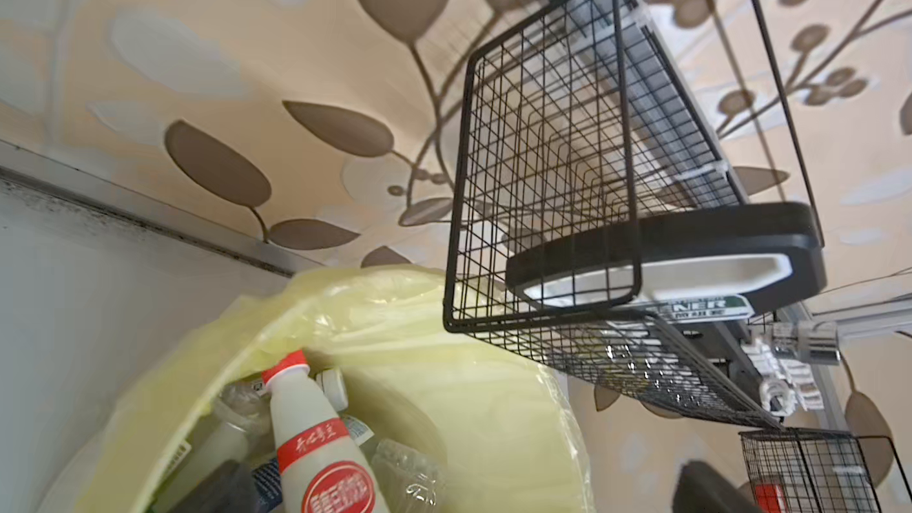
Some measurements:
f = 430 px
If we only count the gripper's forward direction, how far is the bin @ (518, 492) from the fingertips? 0.136 metres
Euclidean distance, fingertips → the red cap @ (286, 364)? 0.201 metres
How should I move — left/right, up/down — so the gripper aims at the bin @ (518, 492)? 0.037 metres to the right, 0.199 metres down
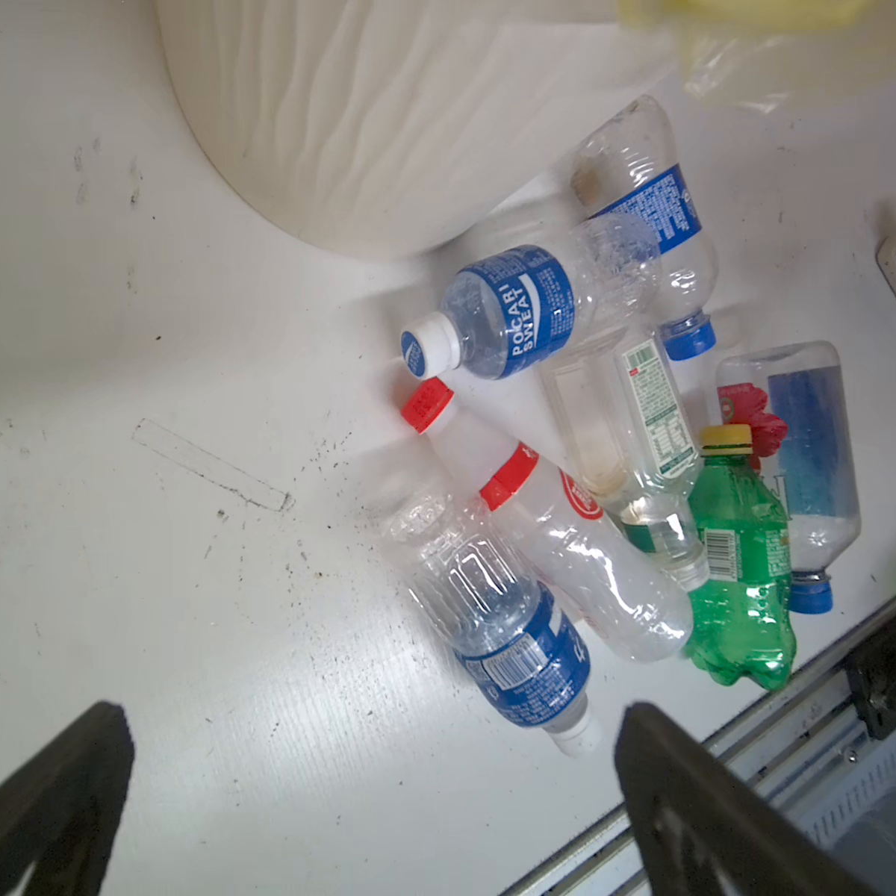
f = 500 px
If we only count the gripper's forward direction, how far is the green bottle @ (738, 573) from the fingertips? 0.187 metres
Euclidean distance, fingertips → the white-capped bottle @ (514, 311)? 0.210 metres
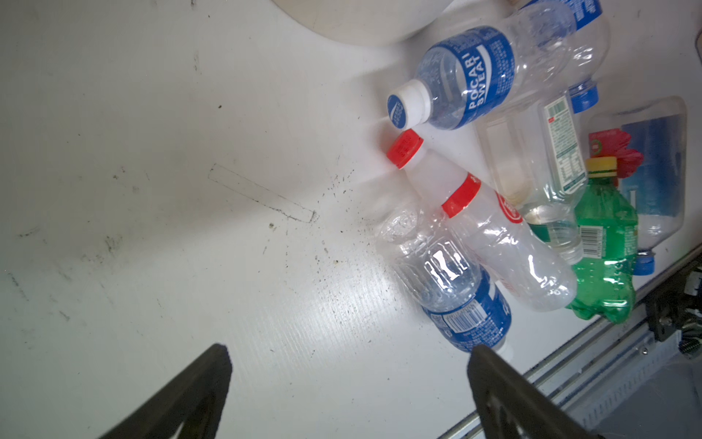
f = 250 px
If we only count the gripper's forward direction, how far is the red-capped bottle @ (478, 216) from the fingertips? 0.116 metres
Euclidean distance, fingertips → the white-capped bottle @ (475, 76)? 0.185 metres
